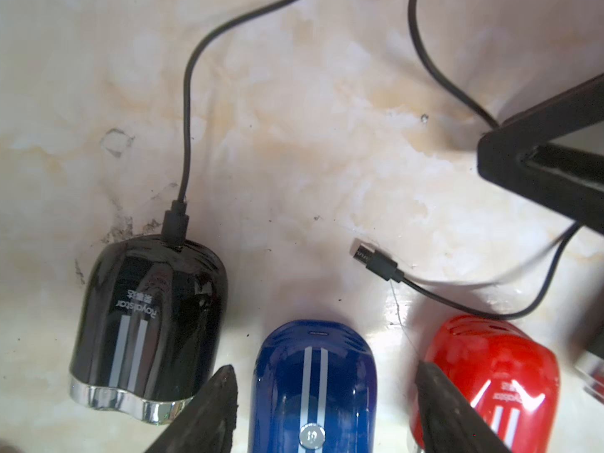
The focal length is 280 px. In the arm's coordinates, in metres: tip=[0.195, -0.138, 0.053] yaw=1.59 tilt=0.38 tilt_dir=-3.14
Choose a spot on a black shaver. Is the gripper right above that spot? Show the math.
Black shaver: at (150, 314)
Going straight down, the gripper lands at: (322, 359)
Gap right in the image ≈ -0.065 m
Gap up in the image ≈ 0.019 m
Image right, in the arm's axes = (cos(yaw), sin(yaw)) = (cos(1.59), sin(1.59)) = (-0.019, 1.000)
Image up, in the arm's axes = (-sin(yaw), cos(yaw)) = (-1.000, -0.019)
Move = gap right · image right + gap up · image up = -0.065 · (-0.019, 1.000) + 0.019 · (-1.000, -0.019) = (-0.018, -0.065) m
New position = tip + move = (0.195, -0.138) + (-0.018, -0.065) = (0.177, -0.203) m
Length of the move = √((-0.018)² + (-0.065)²) = 0.067 m
Lined up (within 0.02 m)? 0.067 ≥ 0.02, so no
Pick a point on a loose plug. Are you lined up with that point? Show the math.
Loose plug: at (372, 262)
Going straight down, the gripper lands at: (322, 359)
Gap right in the image ≈ 0.025 m
Gap up in the image ≈ 0.033 m
Image right, in the arm's axes = (cos(yaw), sin(yaw)) = (cos(1.59), sin(1.59)) = (-0.019, 1.000)
Image up, in the arm's axes = (-sin(yaw), cos(yaw)) = (-1.000, -0.019)
Move = gap right · image right + gap up · image up = 0.025 · (-0.019, 1.000) + 0.033 · (-1.000, -0.019) = (-0.033, 0.024) m
New position = tip + move = (0.195, -0.138) + (-0.033, 0.024) = (0.162, -0.114) m
Length of the move = √((-0.033)² + 0.024²) = 0.041 m
Lined up (within 0.02 m)? 0.041 ≥ 0.02, so no
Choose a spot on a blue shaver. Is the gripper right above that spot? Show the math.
Blue shaver: at (313, 388)
Going straight down, the gripper lands at: (322, 359)
Gap right in the image ≈ -0.003 m
Gap up in the image ≈ -0.009 m
Image right, in the arm's axes = (cos(yaw), sin(yaw)) = (cos(1.59), sin(1.59)) = (-0.019, 1.000)
Image up, in the arm's axes = (-sin(yaw), cos(yaw)) = (-1.000, -0.019)
Move = gap right · image right + gap up · image up = -0.003 · (-0.019, 1.000) + (-0.009) · (-1.000, -0.019) = (0.009, -0.003) m
New position = tip + move = (0.195, -0.138) + (0.009, -0.003) = (0.204, -0.141) m
Length of the move = √(0.009² + (-0.003)²) = 0.009 m
Lined up (within 0.02 m)? 0.009 < 0.02, so yes
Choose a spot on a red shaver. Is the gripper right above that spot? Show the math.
Red shaver: at (491, 376)
Going straight down, the gripper lands at: (322, 359)
Gap right in the image ≈ 0.068 m
Gap up in the image ≈ -0.006 m
Image right, in the arm's axes = (cos(yaw), sin(yaw)) = (cos(1.59), sin(1.59)) = (-0.019, 1.000)
Image up, in the arm's axes = (-sin(yaw), cos(yaw)) = (-1.000, -0.019)
Move = gap right · image right + gap up · image up = 0.068 · (-0.019, 1.000) + (-0.006) · (-1.000, -0.019) = (0.005, 0.068) m
New position = tip + move = (0.195, -0.138) + (0.005, 0.068) = (0.200, -0.070) m
Length of the move = √(0.005² + 0.068²) = 0.068 m
Lined up (within 0.02 m)? 0.068 ≥ 0.02, so no
